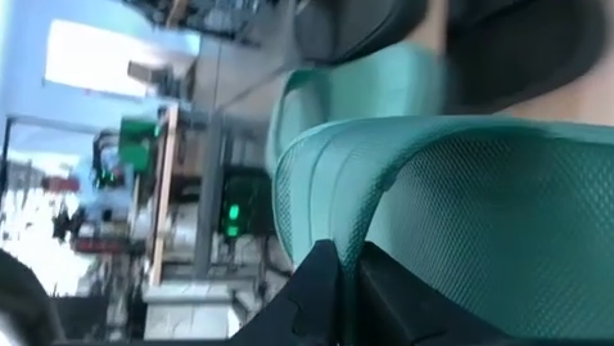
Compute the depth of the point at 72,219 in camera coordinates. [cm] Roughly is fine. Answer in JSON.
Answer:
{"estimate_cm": 331}
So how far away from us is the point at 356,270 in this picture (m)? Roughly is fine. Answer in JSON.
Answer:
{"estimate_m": 0.09}
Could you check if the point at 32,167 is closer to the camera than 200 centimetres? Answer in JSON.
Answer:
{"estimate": false}
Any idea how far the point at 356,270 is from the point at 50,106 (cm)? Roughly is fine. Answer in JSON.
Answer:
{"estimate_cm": 412}
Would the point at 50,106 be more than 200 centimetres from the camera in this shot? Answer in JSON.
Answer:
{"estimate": true}
